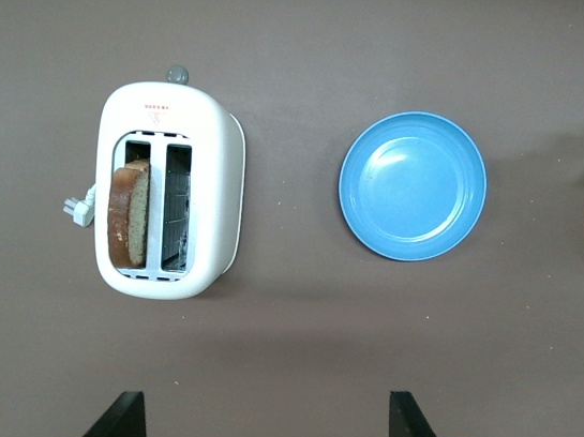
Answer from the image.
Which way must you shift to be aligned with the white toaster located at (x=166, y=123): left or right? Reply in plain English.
Left, no doubt.

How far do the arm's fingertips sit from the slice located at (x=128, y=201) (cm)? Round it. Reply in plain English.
Something like 27 centimetres.

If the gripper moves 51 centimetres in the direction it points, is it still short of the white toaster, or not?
no

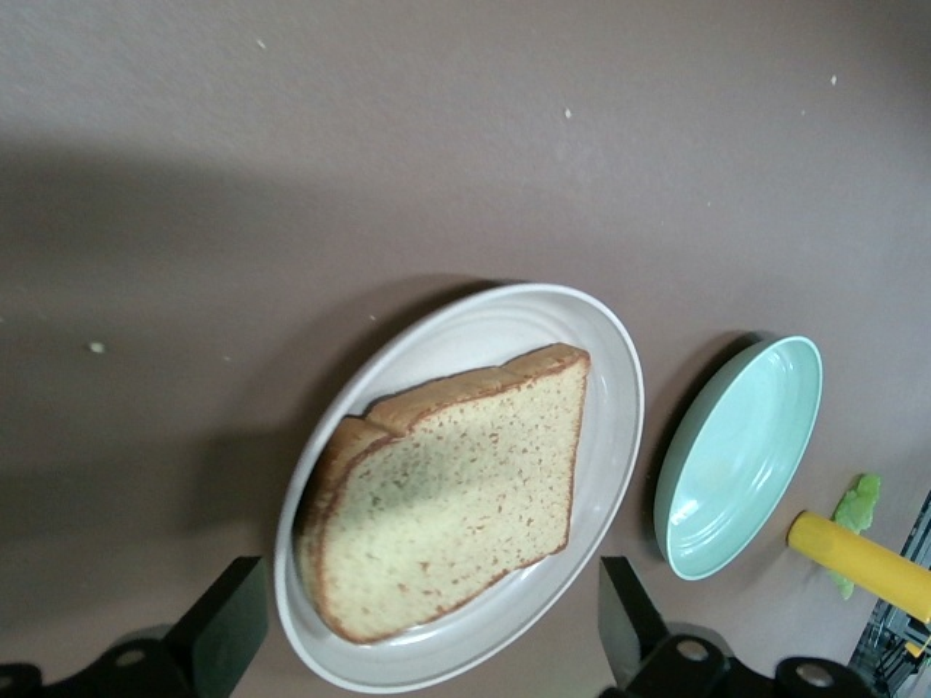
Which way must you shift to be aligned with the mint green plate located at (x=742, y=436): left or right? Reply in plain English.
Right, no doubt.

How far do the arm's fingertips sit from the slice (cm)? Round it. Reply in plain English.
Something like 7 centimetres.

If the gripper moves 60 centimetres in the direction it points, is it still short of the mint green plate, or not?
no

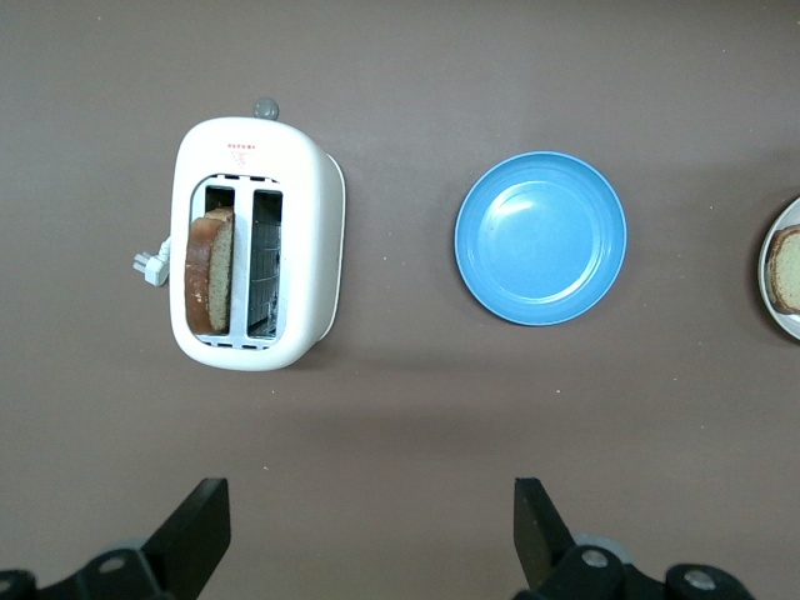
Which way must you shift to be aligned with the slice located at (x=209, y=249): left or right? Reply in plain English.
Left, no doubt.

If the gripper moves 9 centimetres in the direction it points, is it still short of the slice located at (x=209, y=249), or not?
yes

